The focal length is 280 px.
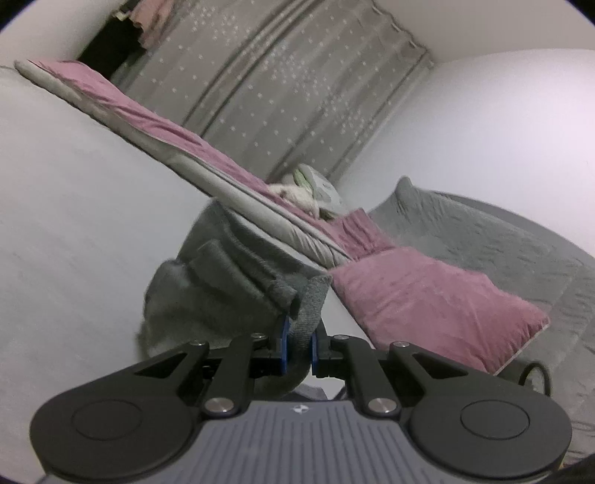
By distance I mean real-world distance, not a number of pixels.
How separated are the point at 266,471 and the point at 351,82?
8.768 ft

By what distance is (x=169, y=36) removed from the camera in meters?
1.562

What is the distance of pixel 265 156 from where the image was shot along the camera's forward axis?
2214mm

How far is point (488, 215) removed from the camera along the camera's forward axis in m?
0.964

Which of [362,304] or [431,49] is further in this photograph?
[431,49]

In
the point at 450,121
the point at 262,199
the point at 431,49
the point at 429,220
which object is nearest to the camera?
the point at 262,199

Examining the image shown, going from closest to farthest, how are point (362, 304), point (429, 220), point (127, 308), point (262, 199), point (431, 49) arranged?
point (127, 308)
point (362, 304)
point (262, 199)
point (429, 220)
point (431, 49)

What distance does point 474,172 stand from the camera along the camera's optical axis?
1276 mm

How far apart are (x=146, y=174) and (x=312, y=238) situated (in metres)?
0.615

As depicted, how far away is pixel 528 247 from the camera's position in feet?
2.414

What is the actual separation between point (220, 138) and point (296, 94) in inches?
28.90

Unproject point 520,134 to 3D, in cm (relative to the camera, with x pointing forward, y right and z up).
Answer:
(109.1, 124.8, 69.8)

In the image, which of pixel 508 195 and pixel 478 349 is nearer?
pixel 478 349

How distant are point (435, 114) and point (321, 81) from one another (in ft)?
3.292

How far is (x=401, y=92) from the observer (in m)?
2.248

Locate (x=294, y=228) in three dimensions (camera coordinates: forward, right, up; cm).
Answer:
(98.5, -1.9, 10.5)

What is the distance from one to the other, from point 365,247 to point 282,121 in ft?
4.871

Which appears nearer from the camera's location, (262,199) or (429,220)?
(262,199)

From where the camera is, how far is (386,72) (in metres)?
2.124

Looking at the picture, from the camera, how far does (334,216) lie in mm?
1813

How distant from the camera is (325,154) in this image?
7.898 ft

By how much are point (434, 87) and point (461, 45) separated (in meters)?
0.556

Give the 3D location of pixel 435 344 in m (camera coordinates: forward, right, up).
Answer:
(0.538, 0.295, -0.189)
